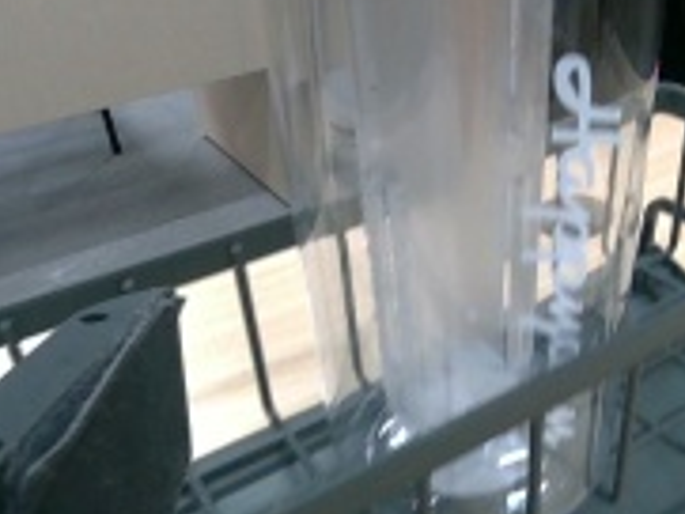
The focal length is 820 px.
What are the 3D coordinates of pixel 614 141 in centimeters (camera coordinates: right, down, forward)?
(4.7, -2.0, 13.8)

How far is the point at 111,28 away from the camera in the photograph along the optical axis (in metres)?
1.54

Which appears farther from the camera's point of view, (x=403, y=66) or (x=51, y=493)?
(x=403, y=66)

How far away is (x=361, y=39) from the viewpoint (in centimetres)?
12.7

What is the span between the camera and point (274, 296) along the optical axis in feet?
1.22

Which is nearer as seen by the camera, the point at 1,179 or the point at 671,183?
the point at 671,183

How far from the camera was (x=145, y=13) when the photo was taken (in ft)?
5.10

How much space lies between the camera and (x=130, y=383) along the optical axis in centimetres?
8.5

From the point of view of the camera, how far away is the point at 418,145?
13.3 cm

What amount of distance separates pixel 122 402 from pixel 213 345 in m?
0.27

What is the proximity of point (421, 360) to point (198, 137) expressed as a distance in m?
2.19

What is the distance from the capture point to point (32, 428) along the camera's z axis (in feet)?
0.23

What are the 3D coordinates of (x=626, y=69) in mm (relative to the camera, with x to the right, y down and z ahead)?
(47, -31, 132)

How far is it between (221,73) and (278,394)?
1.45 m

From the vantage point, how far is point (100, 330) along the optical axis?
0.291ft

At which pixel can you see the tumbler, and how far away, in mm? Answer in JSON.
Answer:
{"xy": [486, 160], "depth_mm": 133}

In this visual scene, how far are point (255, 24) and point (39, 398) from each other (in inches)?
65.82

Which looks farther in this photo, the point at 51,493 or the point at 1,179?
the point at 1,179
